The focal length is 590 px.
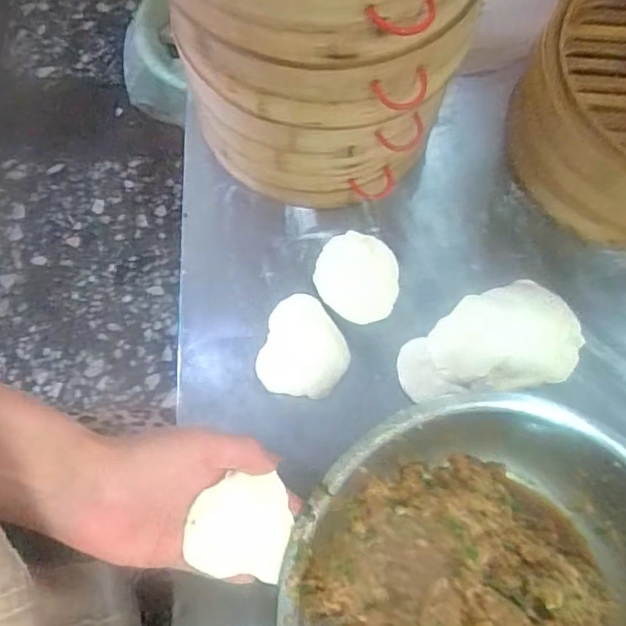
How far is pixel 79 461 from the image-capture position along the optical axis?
289 millimetres

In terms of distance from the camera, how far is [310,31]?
1.059ft

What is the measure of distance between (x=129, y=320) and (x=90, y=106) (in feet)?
2.01

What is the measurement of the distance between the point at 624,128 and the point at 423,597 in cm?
36.9

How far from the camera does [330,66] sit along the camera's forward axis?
0.35m

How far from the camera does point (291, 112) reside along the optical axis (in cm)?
39.4

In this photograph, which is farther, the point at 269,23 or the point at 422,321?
the point at 422,321

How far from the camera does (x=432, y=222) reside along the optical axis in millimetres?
525

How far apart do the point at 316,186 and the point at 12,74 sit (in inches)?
57.68

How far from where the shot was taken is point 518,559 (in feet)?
1.29

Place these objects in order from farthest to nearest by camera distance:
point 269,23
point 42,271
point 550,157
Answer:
point 42,271
point 550,157
point 269,23

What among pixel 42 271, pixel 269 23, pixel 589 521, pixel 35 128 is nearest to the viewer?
pixel 269 23

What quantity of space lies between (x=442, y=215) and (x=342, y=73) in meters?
0.21

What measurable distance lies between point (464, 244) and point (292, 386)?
0.652 feet

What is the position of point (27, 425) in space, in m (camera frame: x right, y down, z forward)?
(-0.141, 0.055, 0.289)

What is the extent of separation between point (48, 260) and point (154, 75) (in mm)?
515

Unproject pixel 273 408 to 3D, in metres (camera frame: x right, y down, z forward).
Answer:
(-0.031, 0.076, 0.464)

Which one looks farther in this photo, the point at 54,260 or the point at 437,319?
the point at 54,260

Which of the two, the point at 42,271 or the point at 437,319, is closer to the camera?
the point at 437,319

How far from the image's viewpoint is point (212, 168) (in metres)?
0.54

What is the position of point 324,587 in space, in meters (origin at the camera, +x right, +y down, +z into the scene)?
(0.007, 0.159, 0.340)

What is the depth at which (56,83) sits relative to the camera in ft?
5.12

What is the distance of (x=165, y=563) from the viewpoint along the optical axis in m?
0.34
